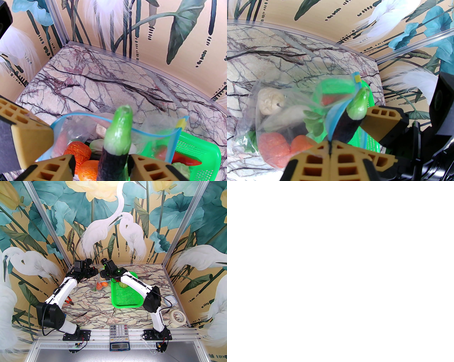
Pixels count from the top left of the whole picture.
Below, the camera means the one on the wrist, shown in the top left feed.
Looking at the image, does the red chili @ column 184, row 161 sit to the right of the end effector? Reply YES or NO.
YES
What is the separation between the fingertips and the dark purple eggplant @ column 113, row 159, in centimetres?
1.4 cm
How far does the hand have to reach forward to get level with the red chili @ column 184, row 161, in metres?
0.044 m
